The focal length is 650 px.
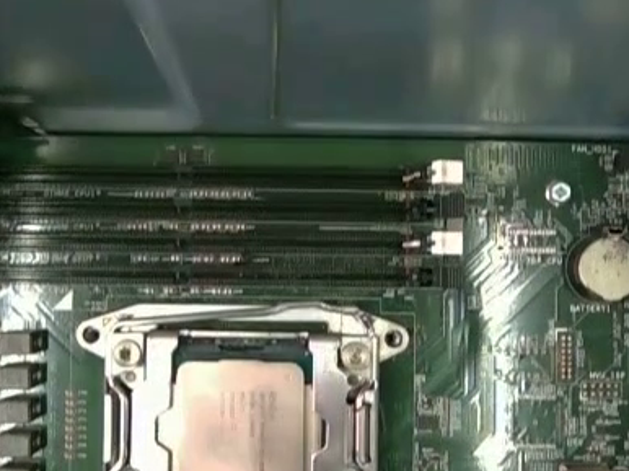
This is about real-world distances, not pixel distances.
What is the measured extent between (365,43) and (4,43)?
77 millimetres

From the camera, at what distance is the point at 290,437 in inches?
7.50

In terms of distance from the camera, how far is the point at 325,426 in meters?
0.192

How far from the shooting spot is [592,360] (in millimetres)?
208

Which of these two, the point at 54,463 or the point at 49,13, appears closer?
the point at 49,13

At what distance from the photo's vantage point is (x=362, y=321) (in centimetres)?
19.9

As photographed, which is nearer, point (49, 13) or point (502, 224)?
point (49, 13)

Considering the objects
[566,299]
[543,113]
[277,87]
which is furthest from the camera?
[566,299]

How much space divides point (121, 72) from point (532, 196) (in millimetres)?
131

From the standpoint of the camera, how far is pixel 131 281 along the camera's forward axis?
0.197 metres

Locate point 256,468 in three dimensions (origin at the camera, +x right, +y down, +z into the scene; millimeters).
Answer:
(-17, 69, 189)

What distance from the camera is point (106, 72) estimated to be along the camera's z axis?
0.155m

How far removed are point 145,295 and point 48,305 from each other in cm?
3.1

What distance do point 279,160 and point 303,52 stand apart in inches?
2.62

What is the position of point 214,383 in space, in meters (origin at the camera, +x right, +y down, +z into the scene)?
(-0.030, 0.044, 0.190)

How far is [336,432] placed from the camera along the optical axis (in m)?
0.192

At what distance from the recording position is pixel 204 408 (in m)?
0.189
